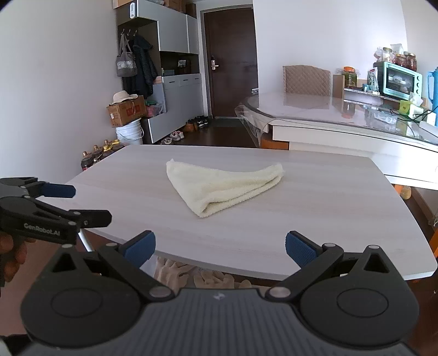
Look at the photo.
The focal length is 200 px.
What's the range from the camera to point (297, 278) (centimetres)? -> 6.2 centimetres.
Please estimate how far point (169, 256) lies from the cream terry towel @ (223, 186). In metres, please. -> 0.157 metres.
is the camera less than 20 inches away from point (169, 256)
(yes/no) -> Yes.
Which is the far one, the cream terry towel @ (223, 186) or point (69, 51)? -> Point (69, 51).
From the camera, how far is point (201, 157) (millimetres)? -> 526 millimetres.
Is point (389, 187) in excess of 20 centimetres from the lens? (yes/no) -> Yes.
